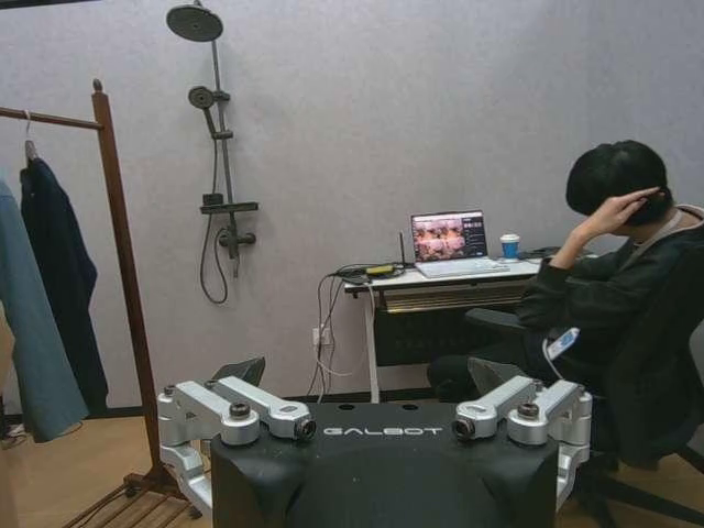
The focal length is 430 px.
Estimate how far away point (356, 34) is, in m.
2.084
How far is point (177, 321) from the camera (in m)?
2.308
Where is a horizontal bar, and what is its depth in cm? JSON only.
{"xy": [40, 120], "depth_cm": 120.6}
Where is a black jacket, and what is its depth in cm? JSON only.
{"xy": [600, 296], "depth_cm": 98.2}
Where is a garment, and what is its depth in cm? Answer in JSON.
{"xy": [69, 274], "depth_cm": 107.2}
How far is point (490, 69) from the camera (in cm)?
208.5
